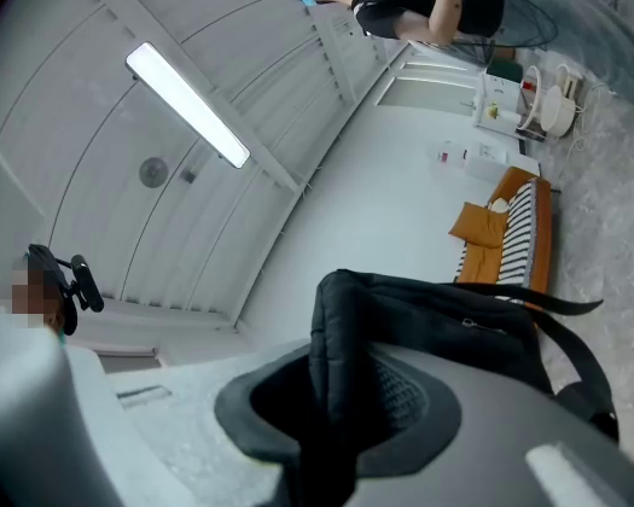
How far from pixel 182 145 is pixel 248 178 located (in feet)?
2.733

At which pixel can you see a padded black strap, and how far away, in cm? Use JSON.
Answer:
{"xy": [336, 342], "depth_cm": 9.2}

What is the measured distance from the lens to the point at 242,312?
8.327 ft

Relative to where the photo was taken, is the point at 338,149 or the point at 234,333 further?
the point at 338,149

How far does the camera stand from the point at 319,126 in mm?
2619

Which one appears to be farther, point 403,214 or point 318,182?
point 318,182

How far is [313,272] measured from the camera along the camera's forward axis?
2.268 m

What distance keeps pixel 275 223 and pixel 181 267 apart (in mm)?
1306

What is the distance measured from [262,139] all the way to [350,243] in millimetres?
1707

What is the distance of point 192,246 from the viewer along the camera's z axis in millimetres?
1882

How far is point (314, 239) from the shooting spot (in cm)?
240.1

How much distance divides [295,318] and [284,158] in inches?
83.96

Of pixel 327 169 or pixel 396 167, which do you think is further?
pixel 327 169

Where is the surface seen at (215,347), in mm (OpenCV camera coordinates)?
(-1233, 1115, 1970)

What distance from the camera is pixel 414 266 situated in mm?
1805

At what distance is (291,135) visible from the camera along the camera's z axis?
232.2cm

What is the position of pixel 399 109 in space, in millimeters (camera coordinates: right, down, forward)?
(1448, -2683, 2599)

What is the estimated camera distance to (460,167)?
1.724 m
